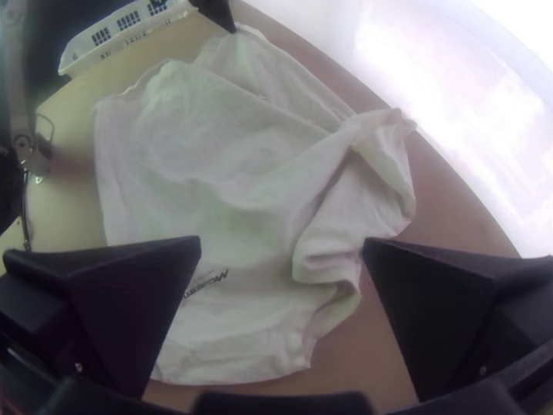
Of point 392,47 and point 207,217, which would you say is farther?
point 392,47

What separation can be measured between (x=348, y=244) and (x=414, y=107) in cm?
55.3

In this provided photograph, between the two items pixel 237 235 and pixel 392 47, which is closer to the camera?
pixel 237 235

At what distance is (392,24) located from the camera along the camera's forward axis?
1.710ft

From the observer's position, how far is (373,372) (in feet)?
0.942

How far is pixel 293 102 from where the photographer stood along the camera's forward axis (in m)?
0.451

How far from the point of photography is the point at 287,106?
442 mm

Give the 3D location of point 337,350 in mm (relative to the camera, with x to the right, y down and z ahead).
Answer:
(77, 190, 303)

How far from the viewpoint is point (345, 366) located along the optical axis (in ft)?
0.964

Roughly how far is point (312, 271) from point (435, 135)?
0.579 m

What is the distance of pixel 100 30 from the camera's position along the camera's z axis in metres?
0.719

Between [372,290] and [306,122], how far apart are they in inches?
10.95

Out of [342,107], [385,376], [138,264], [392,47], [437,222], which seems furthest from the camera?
[392,47]

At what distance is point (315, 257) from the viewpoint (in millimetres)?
299

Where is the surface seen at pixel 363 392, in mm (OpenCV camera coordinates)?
(112, 254, 277)

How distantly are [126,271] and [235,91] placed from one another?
442 mm

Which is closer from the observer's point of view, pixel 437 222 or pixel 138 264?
pixel 138 264

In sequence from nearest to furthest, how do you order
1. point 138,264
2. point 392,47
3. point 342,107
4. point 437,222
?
1. point 138,264
2. point 437,222
3. point 342,107
4. point 392,47

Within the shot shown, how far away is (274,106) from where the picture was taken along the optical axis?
1.372 feet

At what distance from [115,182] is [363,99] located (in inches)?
18.83

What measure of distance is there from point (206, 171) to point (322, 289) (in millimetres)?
243

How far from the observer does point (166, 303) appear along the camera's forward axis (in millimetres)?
83

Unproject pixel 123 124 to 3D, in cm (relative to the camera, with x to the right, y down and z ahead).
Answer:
(-29.8, -15.0, 42.9)
